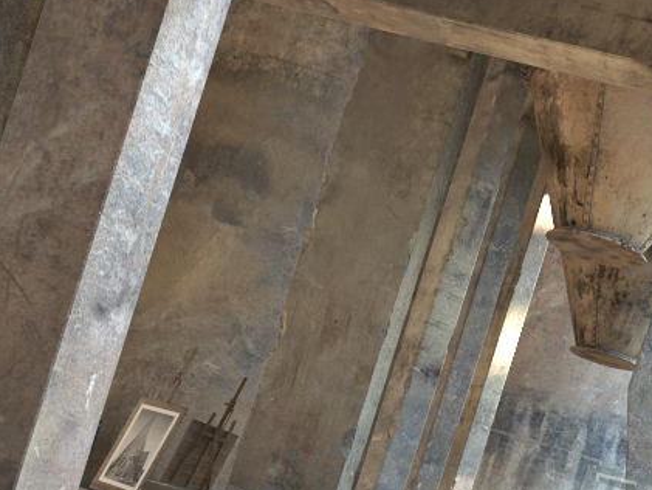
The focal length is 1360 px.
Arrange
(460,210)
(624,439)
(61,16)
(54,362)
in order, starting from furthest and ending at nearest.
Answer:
(624,439)
(460,210)
(61,16)
(54,362)

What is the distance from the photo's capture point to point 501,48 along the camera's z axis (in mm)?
6722

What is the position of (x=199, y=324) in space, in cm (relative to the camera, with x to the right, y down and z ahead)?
(-192, 120, 2083)

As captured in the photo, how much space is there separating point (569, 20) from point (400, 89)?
301 inches

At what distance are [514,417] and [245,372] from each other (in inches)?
164

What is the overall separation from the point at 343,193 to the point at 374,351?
1626 mm

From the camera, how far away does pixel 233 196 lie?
21224 millimetres

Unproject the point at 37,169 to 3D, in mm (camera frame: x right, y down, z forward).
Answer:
(-1391, -345, 6856)

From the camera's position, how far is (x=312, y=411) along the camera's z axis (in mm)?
13418

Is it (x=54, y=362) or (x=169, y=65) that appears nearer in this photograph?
(x=54, y=362)

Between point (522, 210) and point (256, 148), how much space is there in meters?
7.45

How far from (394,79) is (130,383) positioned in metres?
8.52

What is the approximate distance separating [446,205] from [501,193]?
6.09 ft

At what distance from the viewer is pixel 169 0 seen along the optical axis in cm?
695

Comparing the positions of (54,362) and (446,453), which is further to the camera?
(446,453)

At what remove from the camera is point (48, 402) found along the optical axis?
6.62 m

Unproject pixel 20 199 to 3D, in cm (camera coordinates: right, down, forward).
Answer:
(-148, -21, 684)

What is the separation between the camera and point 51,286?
6685mm

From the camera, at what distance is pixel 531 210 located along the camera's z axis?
687 inches

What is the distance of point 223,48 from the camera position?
22.0 meters

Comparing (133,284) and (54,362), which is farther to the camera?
(133,284)

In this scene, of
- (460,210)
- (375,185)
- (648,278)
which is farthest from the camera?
(648,278)

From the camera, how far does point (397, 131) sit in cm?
1397
